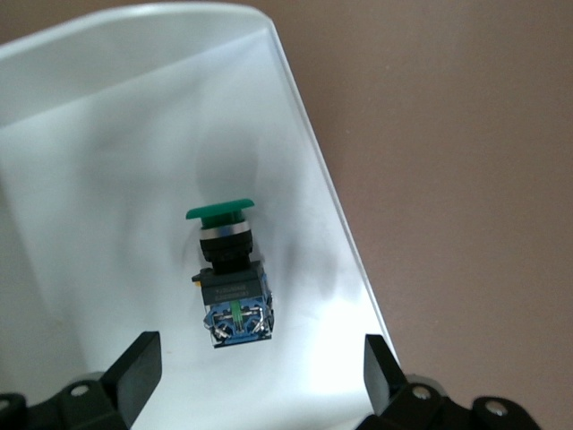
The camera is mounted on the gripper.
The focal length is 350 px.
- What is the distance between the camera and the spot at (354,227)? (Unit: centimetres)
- About 28.9 centimetres.
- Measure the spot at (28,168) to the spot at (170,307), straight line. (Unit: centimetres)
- About 12.9 centimetres.
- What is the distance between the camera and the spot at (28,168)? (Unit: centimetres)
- About 22.2 centimetres.
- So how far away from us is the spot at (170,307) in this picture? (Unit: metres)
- About 0.223 metres.
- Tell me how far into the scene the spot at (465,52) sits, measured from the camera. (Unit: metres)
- About 0.285 metres.
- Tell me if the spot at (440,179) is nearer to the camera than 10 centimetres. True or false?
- False.
